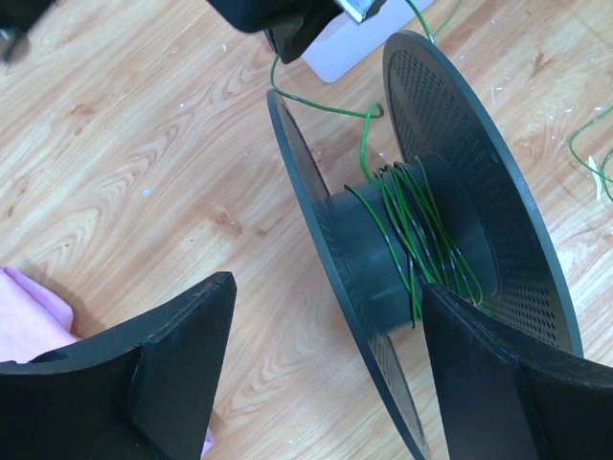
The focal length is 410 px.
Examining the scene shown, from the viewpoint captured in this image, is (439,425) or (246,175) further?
(246,175)

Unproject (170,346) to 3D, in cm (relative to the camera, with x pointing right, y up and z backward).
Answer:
(-3.0, -2.6, -9.3)

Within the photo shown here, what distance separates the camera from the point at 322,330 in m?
0.320

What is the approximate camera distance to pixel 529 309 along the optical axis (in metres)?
0.150

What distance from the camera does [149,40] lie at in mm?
393

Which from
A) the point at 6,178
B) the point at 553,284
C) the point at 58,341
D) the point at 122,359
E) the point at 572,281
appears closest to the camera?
the point at 122,359

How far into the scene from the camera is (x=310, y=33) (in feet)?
0.587

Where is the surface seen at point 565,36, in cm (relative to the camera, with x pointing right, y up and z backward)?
(20.8, 15.5, -31.8)

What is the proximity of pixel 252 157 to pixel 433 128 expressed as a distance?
0.202 meters

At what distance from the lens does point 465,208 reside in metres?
0.171

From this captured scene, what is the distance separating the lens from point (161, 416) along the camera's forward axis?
8.9 centimetres

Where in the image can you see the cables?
[409, 230]

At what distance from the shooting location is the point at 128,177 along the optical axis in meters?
0.375

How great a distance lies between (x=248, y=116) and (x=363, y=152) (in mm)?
106

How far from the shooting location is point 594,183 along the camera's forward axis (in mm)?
297

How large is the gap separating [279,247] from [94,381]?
0.274 meters

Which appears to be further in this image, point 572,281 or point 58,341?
point 58,341

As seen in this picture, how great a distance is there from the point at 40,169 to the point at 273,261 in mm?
241
